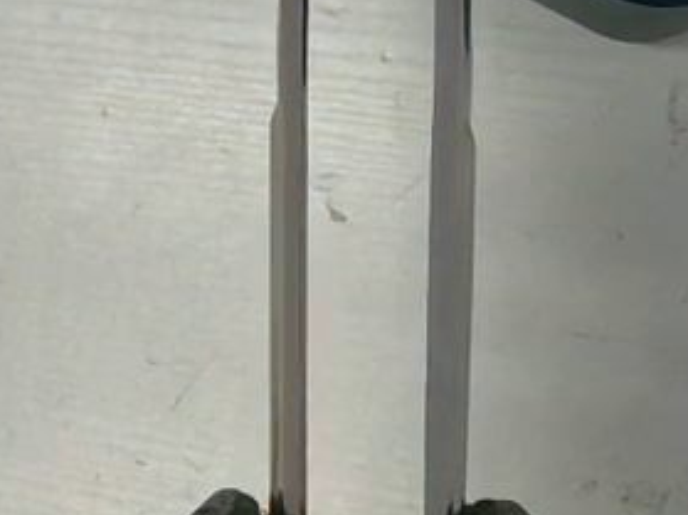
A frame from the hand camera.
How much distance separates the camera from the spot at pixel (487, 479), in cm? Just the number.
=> 25.1
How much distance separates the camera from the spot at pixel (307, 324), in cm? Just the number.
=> 25.6
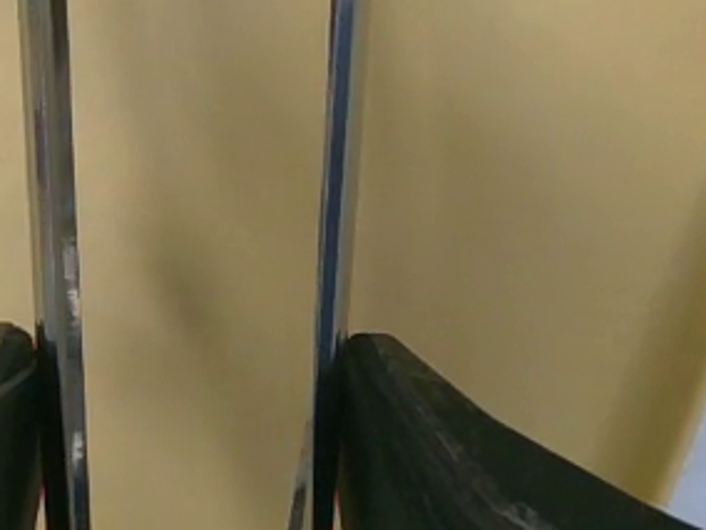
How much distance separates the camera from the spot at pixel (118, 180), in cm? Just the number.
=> 18.2
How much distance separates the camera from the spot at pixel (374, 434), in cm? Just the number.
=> 11.7
